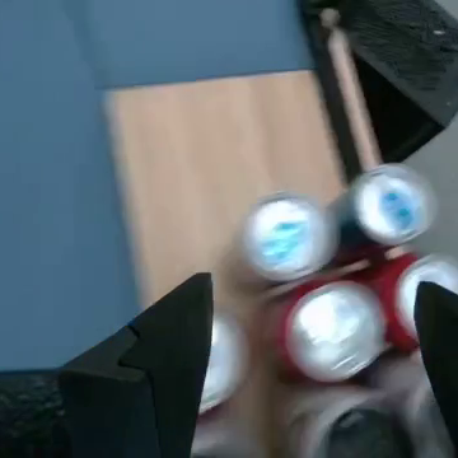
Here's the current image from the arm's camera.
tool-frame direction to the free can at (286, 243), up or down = down
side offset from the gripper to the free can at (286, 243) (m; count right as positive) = -0.007
